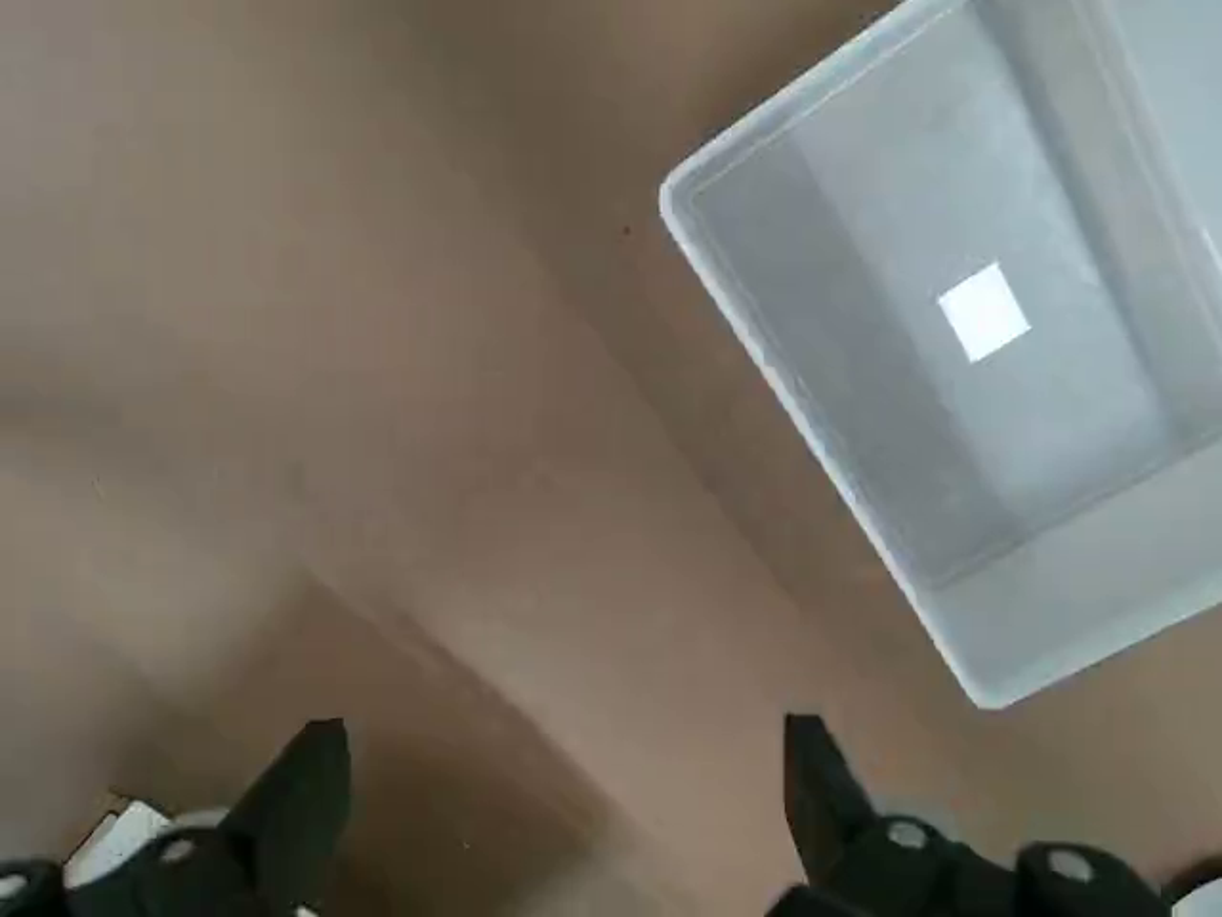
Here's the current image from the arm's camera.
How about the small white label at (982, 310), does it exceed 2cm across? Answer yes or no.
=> yes
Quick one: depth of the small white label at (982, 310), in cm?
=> approx. 41.0cm
